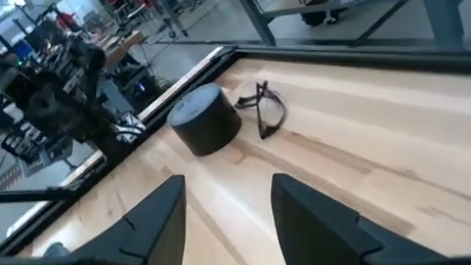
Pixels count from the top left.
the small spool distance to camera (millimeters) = 516
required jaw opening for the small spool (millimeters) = 100
